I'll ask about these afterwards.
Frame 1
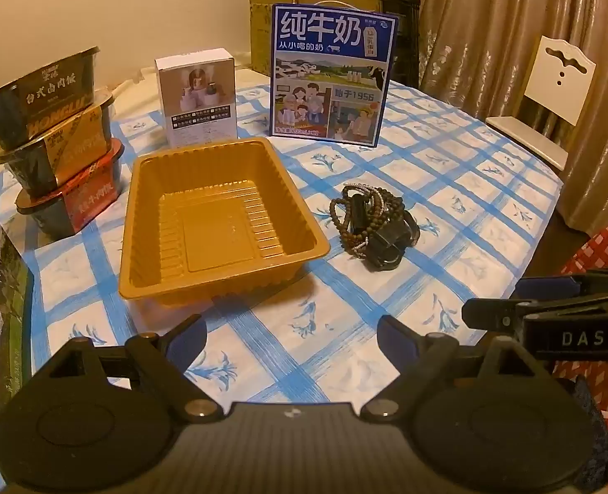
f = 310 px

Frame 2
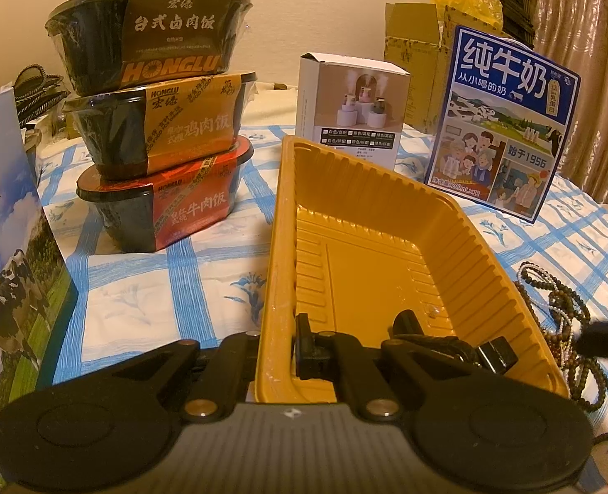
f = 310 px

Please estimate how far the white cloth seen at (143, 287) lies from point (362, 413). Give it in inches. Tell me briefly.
10.0 inches or so.
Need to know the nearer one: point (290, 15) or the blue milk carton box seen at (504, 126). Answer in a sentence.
The blue milk carton box seen at (504, 126) is closer to the camera.
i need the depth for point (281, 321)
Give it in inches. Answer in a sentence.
It's roughly 4.7 inches from the lens.
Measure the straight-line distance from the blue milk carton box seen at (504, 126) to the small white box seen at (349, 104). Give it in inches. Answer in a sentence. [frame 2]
That's roughly 10.1 inches.
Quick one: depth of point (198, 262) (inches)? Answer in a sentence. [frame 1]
Its depth is about 14.5 inches.
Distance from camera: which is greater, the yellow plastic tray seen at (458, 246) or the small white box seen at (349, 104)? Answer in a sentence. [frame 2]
The small white box is further away.
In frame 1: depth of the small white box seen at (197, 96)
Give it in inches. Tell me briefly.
About 18.5 inches from the camera.
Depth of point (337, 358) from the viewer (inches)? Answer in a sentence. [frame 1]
Point (337, 358) sits about 11.5 inches away.
